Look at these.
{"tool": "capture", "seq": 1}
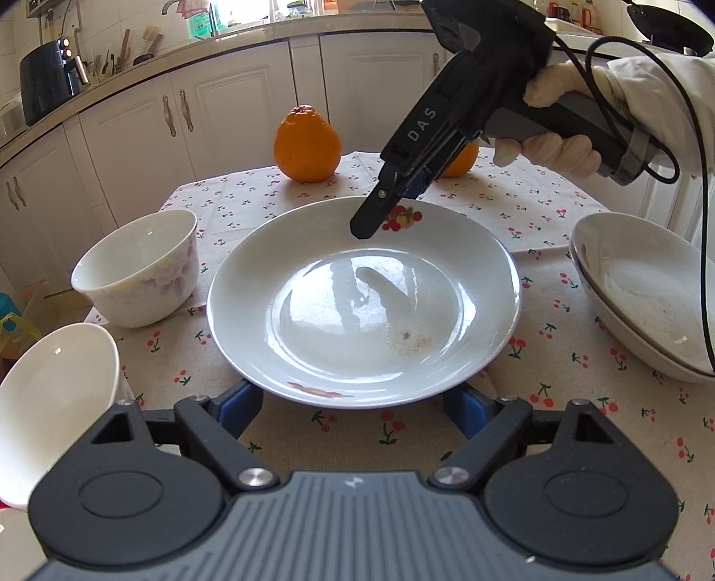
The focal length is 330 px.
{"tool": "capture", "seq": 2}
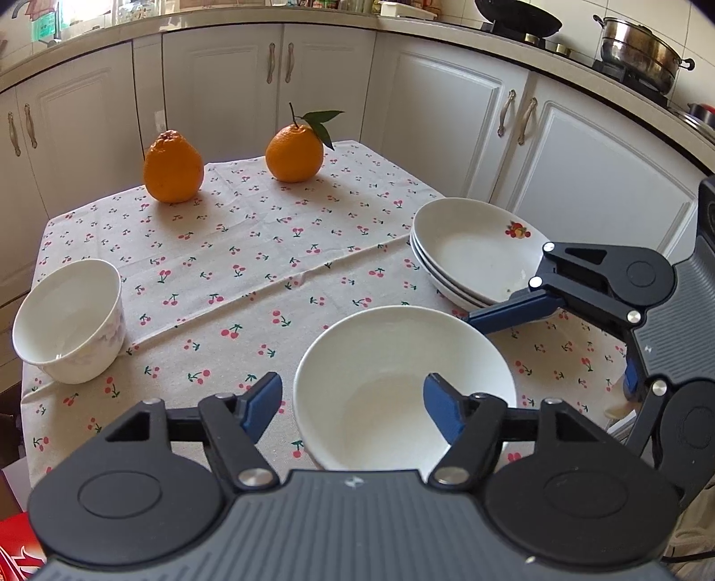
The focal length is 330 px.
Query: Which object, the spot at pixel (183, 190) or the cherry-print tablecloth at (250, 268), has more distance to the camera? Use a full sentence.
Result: Of the pair the spot at pixel (183, 190) and the cherry-print tablecloth at (250, 268), the one farther out is the spot at pixel (183, 190).
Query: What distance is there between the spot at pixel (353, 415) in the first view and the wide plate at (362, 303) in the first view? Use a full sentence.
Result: A straight line from the spot at pixel (353, 415) in the first view to the wide plate at (362, 303) in the first view would be 67 millimetres long.
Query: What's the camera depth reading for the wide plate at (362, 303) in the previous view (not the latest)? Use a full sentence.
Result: Seen from the camera, the wide plate at (362, 303) in the previous view (not the latest) lies at a depth of 194 millimetres.
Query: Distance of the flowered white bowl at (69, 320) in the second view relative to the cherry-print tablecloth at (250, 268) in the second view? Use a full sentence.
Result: From the cherry-print tablecloth at (250, 268) in the second view to the flowered white bowl at (69, 320) in the second view it is 187 millimetres.
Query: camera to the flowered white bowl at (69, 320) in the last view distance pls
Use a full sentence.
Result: Along the camera's viewing axis, the flowered white bowl at (69, 320) in the last view is 216 millimetres out.
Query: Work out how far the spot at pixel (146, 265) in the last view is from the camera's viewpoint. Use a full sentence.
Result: Along the camera's viewing axis, the spot at pixel (146, 265) in the last view is 295 millimetres out.
